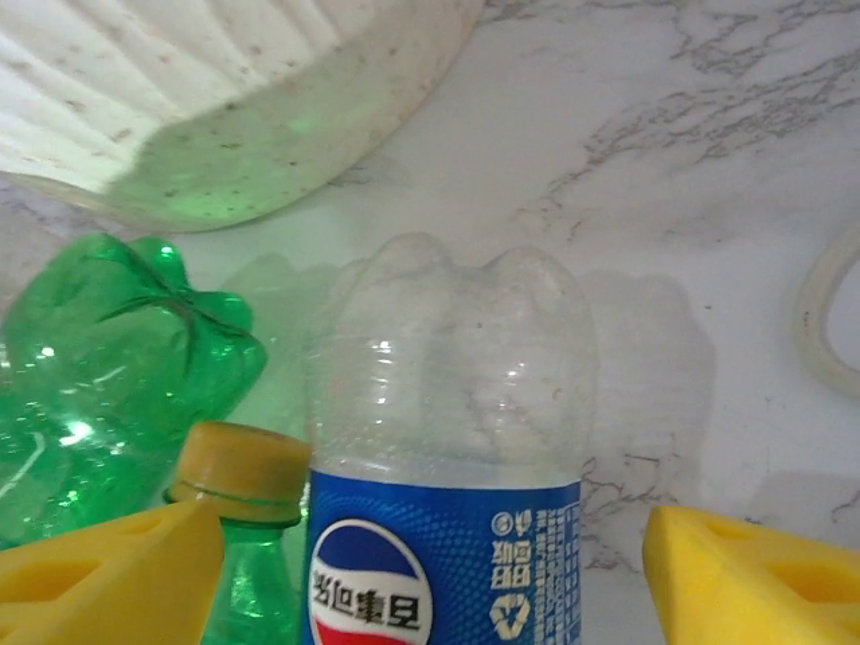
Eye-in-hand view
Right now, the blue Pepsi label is 8 mm from the gripper tips.
